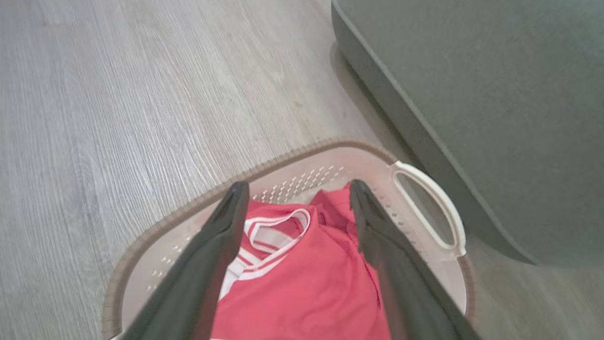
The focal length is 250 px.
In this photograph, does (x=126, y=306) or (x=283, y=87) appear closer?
(x=126, y=306)

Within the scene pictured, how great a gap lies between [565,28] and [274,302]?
36.3 cm

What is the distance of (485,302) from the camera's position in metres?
0.417

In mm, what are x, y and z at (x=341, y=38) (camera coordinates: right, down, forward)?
(71, -237, 442)

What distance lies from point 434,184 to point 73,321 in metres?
0.419

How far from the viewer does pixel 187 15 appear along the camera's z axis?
0.473 m

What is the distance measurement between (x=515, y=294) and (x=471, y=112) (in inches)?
14.58

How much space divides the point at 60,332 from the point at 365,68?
53.7 centimetres

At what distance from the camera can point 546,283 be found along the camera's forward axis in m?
0.465

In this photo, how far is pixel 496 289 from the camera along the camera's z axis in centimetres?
43.3

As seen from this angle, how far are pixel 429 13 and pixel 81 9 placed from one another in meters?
0.572

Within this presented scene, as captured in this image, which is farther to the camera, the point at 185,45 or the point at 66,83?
the point at 185,45

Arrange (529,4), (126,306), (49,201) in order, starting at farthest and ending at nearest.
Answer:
1. (49,201)
2. (529,4)
3. (126,306)

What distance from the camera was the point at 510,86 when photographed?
25.4 centimetres

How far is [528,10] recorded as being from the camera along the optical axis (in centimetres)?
22.0

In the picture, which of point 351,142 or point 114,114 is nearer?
point 351,142

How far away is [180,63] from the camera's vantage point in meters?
0.431

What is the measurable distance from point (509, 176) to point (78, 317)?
0.523 m

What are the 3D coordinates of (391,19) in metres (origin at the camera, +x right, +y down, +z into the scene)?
(0.125, -0.210, 0.337)

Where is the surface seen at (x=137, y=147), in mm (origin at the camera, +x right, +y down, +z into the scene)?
(-239, -33, 364)

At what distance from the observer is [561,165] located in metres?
0.245

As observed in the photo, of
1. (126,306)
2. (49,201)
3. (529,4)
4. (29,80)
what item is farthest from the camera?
(29,80)

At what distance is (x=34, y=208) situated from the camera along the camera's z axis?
304mm
